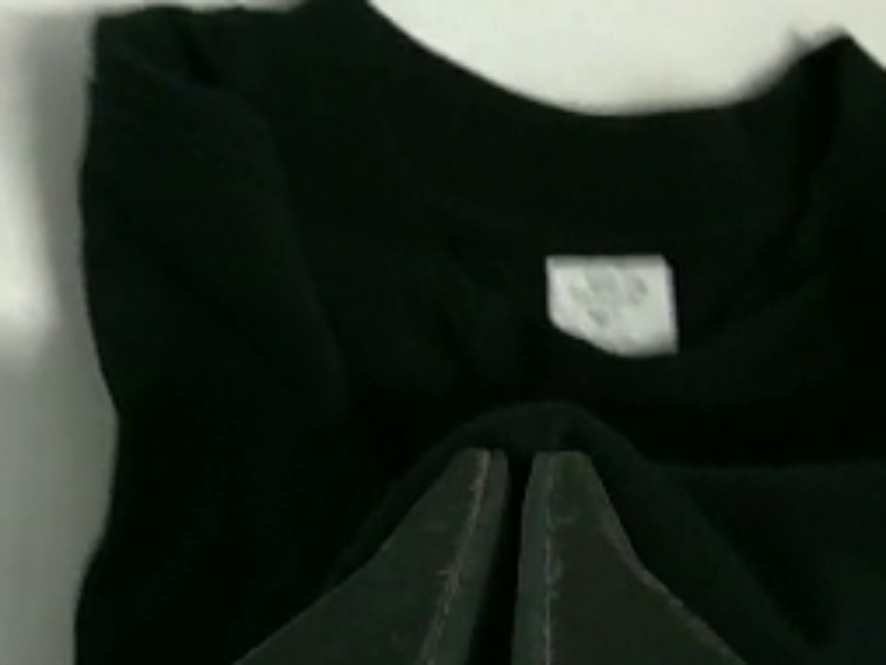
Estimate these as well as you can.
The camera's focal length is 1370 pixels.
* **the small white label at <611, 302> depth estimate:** 29.0cm.
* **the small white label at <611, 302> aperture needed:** 1.9cm.
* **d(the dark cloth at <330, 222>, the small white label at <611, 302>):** 6.7cm.
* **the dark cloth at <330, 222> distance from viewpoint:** 25.2cm.
